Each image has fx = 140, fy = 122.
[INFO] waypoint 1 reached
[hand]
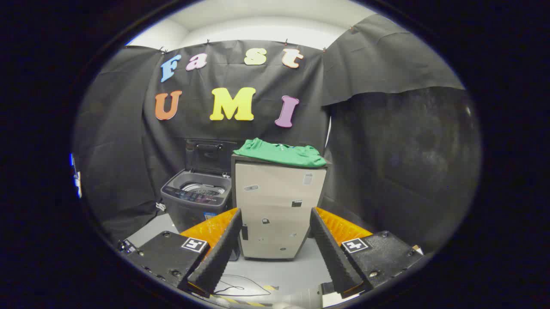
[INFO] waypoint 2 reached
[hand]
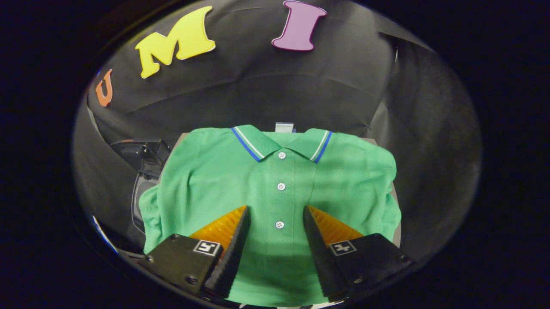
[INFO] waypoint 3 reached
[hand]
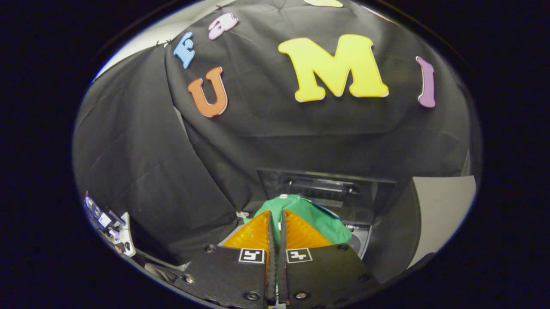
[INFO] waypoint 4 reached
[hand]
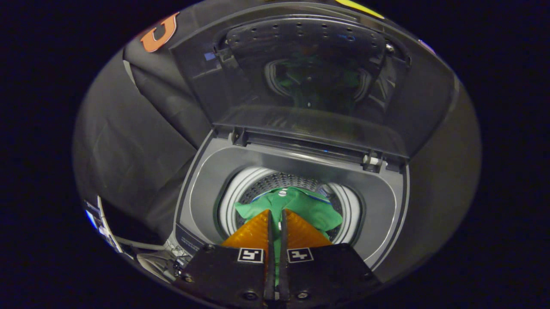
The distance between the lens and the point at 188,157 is 852 mm.
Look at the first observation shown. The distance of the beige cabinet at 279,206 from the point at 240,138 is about 724 mm.
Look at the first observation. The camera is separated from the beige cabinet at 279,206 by 505 mm.
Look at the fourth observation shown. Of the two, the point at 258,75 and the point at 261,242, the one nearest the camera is the point at 261,242.
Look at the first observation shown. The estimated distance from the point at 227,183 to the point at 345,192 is 757 mm.
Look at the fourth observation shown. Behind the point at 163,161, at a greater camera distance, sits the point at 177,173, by 138 mm.
